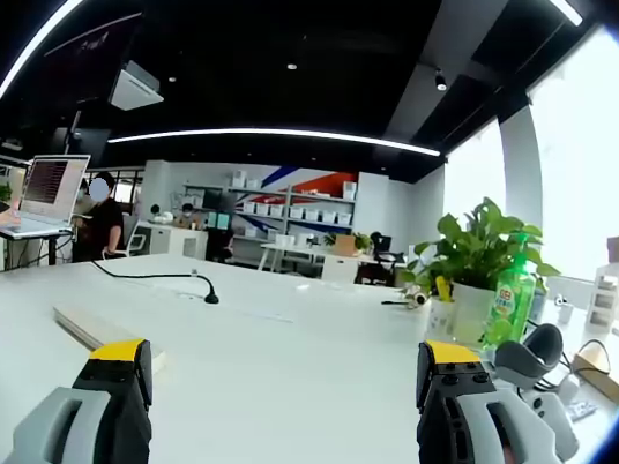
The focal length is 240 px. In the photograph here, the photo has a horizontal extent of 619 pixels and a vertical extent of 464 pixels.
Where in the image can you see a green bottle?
[509,300]

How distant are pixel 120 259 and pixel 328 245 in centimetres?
295.5

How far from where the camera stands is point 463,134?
2926 mm

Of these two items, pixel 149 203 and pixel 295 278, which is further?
pixel 149 203

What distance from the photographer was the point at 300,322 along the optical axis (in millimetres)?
528

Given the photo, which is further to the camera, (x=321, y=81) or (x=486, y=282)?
(x=321, y=81)

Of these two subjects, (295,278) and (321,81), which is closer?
(295,278)

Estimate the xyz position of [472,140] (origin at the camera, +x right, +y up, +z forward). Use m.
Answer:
(2.436, 1.334, 2.803)

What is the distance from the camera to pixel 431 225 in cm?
421.9

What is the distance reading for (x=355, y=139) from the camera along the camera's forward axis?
3.55 m

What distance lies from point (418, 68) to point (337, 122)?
215.3 centimetres

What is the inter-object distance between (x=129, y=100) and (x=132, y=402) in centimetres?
382.8

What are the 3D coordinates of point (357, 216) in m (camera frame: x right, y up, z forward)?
(1.029, 0.333, 5.146)

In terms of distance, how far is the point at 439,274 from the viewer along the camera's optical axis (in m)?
0.60

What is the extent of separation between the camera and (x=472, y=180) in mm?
2957

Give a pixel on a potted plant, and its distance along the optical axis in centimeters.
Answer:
(472, 261), 51.3 centimeters

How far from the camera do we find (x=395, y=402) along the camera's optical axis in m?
0.24

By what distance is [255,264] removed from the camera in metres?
5.26

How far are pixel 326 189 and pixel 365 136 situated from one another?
6.546 feet
